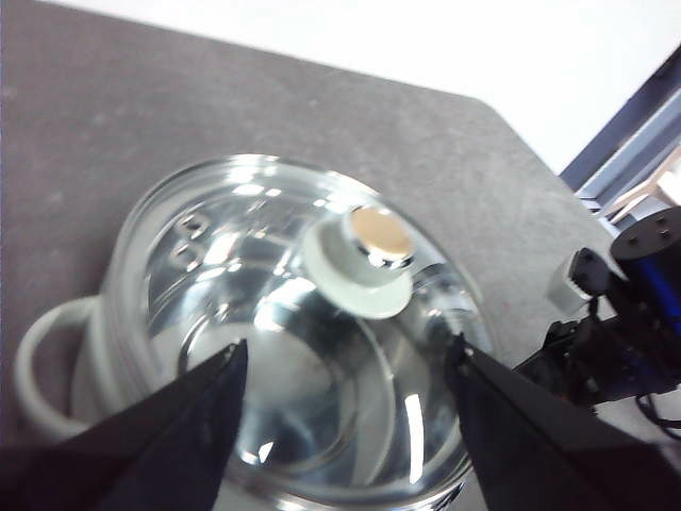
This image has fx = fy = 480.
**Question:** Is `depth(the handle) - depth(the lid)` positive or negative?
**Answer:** Negative

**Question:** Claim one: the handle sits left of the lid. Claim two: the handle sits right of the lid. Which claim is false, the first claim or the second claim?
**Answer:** The second claim

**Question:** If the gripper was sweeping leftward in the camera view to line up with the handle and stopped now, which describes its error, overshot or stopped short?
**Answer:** Stopped short

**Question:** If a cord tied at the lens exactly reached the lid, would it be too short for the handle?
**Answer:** No

